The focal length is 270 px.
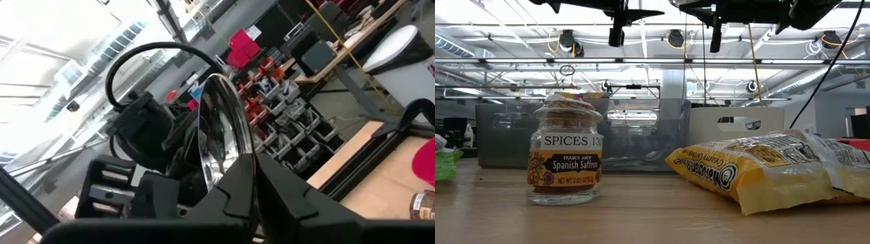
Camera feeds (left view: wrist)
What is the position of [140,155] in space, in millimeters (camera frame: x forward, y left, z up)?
(290, 82, -36)

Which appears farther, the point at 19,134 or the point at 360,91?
the point at 19,134

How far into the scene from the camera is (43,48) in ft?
10.813

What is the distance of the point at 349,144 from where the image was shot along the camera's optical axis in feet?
2.440

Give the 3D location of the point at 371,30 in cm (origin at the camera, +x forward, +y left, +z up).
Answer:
(200.8, -119.5, 70.7)

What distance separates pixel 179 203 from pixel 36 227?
0.535 meters

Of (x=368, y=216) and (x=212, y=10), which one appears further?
(x=212, y=10)

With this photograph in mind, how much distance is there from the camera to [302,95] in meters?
2.259

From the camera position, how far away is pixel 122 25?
3728mm

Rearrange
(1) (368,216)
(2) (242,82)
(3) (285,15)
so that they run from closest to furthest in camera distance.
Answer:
1. (1) (368,216)
2. (2) (242,82)
3. (3) (285,15)

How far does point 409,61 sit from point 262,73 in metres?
1.018

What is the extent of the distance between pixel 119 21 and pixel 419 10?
14.020 feet

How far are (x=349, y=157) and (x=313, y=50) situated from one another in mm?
1638

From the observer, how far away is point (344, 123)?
291.7 centimetres

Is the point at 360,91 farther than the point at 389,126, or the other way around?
the point at 360,91

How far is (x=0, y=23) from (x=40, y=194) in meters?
3.000

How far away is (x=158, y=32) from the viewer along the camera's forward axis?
4270 millimetres

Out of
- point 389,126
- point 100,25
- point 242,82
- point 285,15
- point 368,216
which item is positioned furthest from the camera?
point 285,15

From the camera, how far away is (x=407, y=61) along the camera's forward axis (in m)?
1.731

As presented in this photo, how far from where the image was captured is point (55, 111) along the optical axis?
4.011 m

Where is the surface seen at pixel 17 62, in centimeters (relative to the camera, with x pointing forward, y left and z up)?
(319.3, 234.9, 70.4)

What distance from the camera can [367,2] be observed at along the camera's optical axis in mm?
2358

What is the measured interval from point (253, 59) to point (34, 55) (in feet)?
9.076
